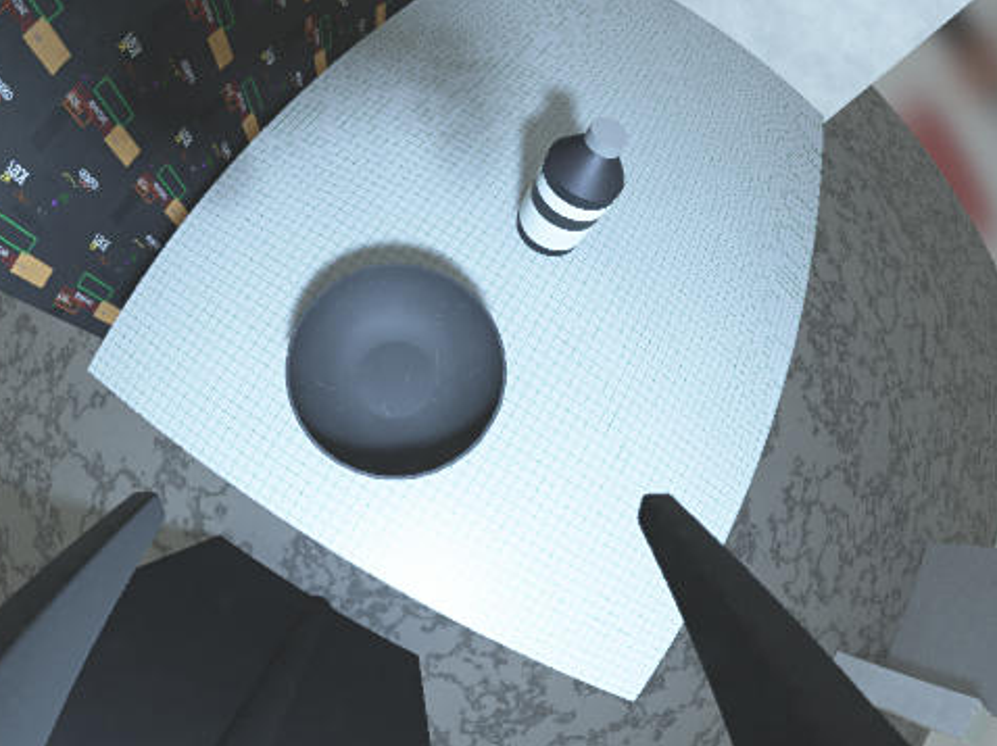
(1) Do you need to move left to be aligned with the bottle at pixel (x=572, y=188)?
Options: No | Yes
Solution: No
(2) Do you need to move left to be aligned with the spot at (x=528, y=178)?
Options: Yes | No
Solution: No
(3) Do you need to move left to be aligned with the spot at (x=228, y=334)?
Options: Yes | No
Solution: Yes
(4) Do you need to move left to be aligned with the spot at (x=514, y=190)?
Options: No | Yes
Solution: No
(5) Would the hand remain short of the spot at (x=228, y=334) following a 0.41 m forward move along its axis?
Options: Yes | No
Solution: No
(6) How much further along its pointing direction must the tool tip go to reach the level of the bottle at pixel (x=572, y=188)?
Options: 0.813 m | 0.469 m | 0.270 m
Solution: 0.270 m
